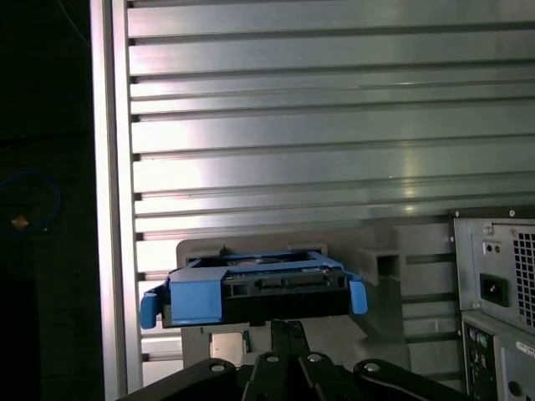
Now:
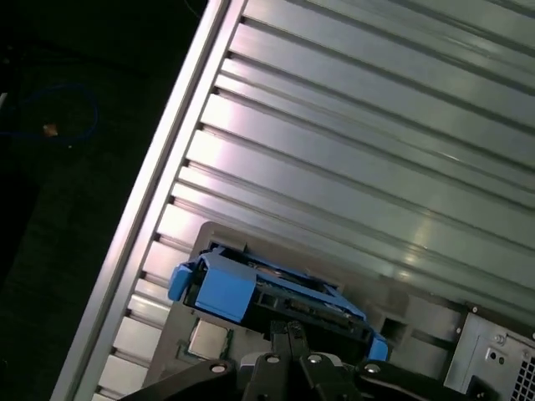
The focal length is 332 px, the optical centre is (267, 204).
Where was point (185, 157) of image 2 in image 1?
[134, 192]
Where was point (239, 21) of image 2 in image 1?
[128, 44]
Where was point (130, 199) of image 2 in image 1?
[101, 252]
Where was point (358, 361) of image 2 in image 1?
[346, 308]
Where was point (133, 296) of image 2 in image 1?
[143, 340]
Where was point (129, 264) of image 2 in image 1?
[126, 311]
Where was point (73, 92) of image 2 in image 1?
[25, 177]
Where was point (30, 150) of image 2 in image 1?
[9, 249]
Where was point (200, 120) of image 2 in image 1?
[133, 152]
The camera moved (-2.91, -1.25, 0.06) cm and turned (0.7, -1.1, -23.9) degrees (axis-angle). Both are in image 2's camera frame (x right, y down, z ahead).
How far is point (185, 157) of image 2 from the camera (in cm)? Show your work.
Match in image 1: (134, 192)
Lens distortion: small
Without the rotation = (134, 192) rotated by (-0.7, 1.1, 23.9) degrees = (157, 145)
Disparity in x = 157 − 185 = -28 px
Pixels from centre = 157 − 267 = -110 px
Depth = (focal length × move right − pixels from centre × move ahead) / disparity = (332 × (-2.91) − (-110) × 0.06) / (-28) = (-966.12 − (-6.6)) / (-28) = -959.52 / (-28) = 34.3 cm
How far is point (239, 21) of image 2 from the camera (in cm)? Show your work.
Match in image 1: (128, 44)
Lens distortion: small
Without the rotation = (128, 44) rotated by (-0.7, 1.1, 23.9) degrees = (211, 9)
Disparity in x = 211 − 239 = -28 px
Pixels from centre = 211 − 267 = -56 px
Depth = (focal length × move right − pixels from centre × move ahead) / disparity = (332 × (-2.91) − (-56) × 0.06) / (-28) = (-966.12 − (-3.36)) / (-28) = -962.76 / (-28) = 34.4 cm
